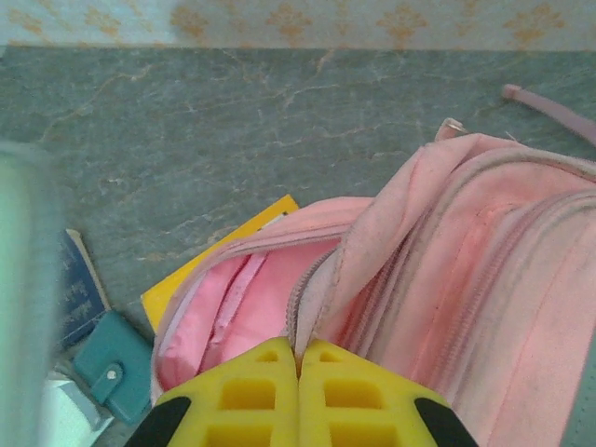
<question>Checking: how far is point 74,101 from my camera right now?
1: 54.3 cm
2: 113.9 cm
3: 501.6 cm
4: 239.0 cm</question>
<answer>1</answer>
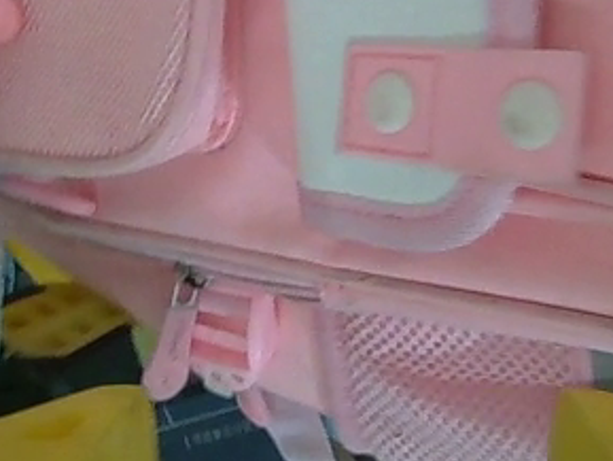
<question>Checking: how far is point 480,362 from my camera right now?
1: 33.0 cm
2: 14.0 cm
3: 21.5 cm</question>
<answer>3</answer>
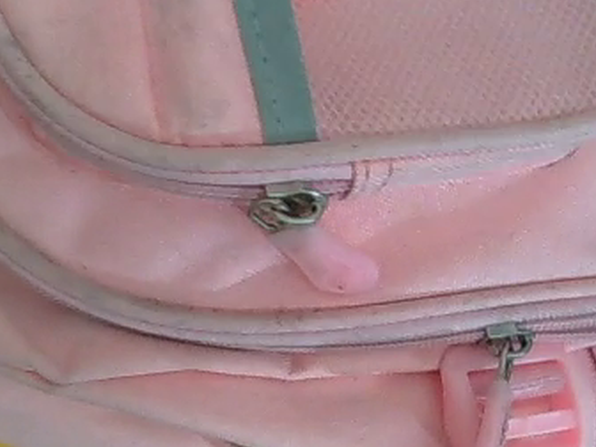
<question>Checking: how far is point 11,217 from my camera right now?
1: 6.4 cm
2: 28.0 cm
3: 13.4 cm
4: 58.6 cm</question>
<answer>3</answer>
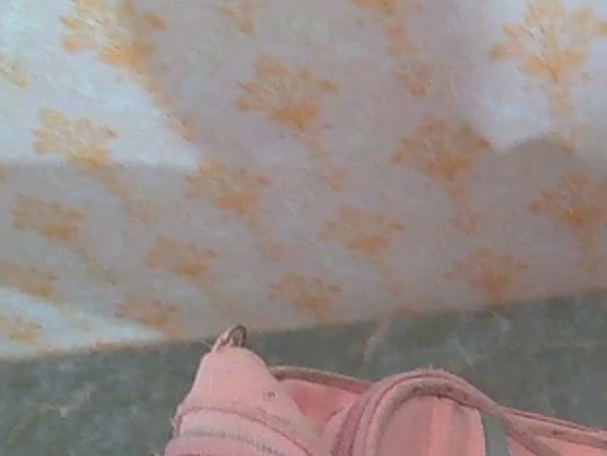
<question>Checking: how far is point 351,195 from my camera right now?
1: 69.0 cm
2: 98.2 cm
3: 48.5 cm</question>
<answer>3</answer>
